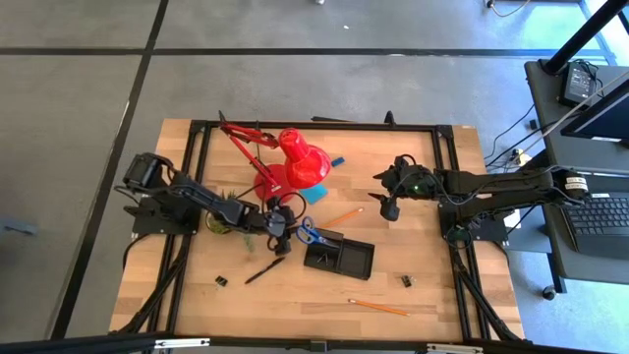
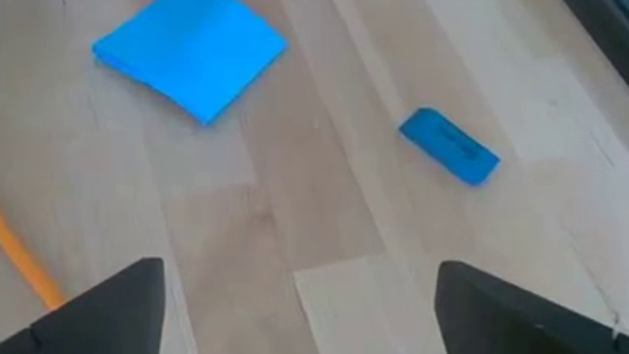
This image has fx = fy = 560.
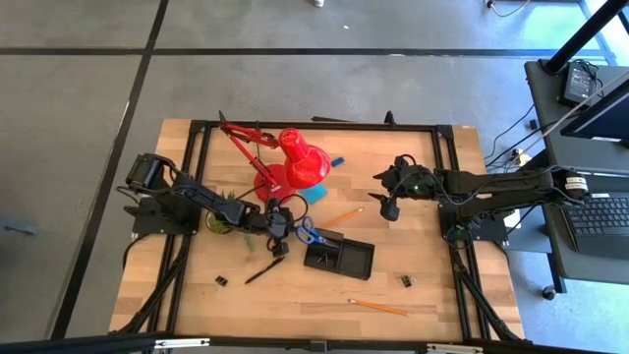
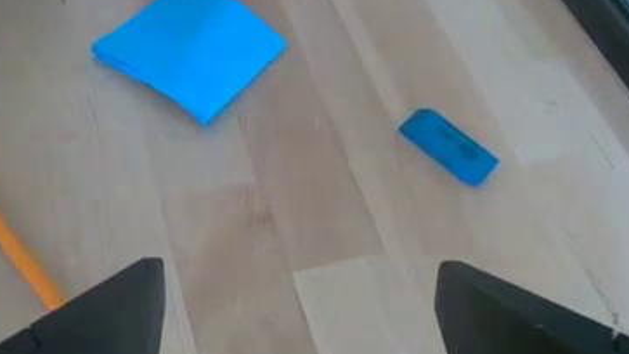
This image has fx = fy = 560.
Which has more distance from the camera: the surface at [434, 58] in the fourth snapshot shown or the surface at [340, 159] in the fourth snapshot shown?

The surface at [434, 58] in the fourth snapshot shown

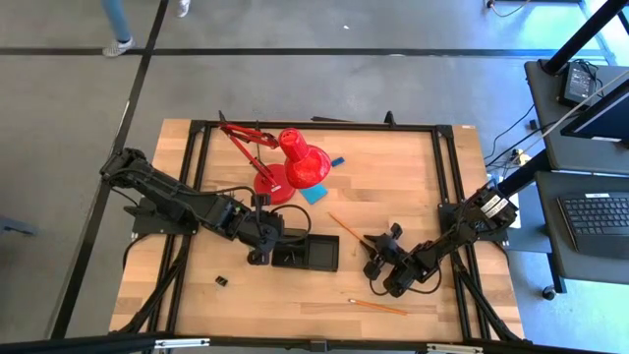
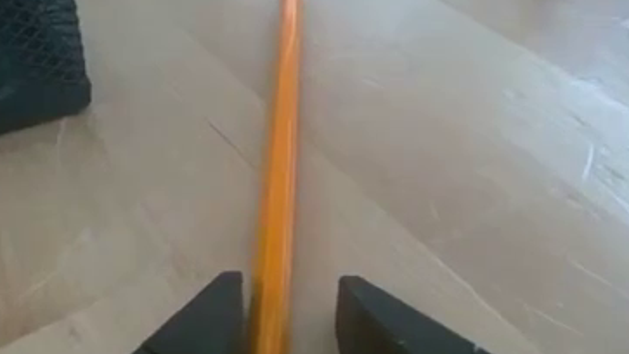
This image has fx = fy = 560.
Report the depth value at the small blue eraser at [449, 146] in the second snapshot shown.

30.2 cm

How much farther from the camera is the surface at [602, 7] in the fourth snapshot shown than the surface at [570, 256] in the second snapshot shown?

8.9 cm

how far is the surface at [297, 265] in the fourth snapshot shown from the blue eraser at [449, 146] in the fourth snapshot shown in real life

10.6 cm

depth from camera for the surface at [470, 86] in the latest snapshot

17.1 cm

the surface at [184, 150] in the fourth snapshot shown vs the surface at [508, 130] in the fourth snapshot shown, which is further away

The surface at [508, 130] in the fourth snapshot shown

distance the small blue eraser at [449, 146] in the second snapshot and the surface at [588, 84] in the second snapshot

11.8 cm

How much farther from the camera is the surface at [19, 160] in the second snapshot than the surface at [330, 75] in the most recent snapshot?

7.9 cm

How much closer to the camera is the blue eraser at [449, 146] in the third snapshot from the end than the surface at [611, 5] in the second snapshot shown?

7.5 cm

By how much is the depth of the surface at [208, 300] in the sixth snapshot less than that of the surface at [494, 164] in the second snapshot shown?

21.4 cm

